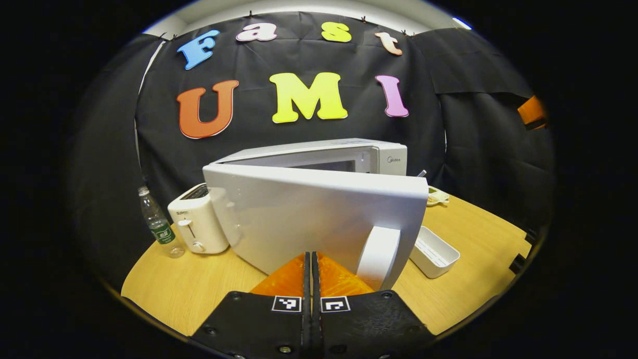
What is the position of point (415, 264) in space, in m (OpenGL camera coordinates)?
(0.189, -0.187, -0.245)

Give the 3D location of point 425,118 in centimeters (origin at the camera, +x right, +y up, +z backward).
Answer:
(61.7, 39.4, -75.2)

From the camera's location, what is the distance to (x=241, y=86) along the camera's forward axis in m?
0.56

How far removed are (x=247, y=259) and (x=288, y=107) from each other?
2.143ft

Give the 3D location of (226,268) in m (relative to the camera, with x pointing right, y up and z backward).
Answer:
(-0.200, -0.221, -0.273)

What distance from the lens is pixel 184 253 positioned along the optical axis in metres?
0.29

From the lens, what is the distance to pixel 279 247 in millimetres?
187

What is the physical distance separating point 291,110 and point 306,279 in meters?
0.71

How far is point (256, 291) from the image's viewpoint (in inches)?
2.94

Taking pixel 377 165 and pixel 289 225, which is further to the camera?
pixel 377 165

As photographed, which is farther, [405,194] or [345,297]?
[405,194]

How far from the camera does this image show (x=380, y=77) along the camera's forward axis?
68.6 centimetres

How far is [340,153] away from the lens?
29.9 centimetres

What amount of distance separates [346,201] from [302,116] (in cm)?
65.5

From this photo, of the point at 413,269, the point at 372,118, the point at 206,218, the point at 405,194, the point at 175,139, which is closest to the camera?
the point at 405,194

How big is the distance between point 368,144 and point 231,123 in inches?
22.57

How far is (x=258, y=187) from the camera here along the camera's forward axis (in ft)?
0.54

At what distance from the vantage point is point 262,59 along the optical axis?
0.55m

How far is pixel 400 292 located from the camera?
189 millimetres

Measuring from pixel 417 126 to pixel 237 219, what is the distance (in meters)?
0.97

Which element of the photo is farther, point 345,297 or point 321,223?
point 321,223

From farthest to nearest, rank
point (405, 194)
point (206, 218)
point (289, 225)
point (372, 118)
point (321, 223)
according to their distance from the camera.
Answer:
point (372, 118) > point (206, 218) > point (289, 225) > point (321, 223) > point (405, 194)

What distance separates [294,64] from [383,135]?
591mm
